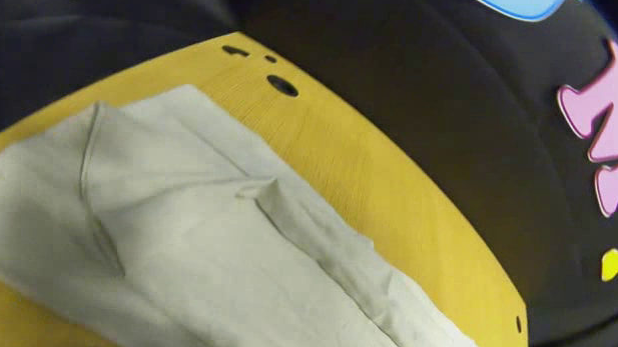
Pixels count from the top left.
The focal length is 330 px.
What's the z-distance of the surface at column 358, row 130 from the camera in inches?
The depth is 21.7 inches.
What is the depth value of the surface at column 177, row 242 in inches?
The surface at column 177, row 242 sits about 7.4 inches away.
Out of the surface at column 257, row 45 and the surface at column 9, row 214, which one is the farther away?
The surface at column 257, row 45, by depth.
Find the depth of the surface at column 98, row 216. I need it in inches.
Roughly 6.4 inches.
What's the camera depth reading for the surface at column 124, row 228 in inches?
Approximately 6.7 inches.
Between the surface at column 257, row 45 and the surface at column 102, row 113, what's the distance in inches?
~16.7 inches
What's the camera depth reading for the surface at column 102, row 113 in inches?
About 8.7 inches.
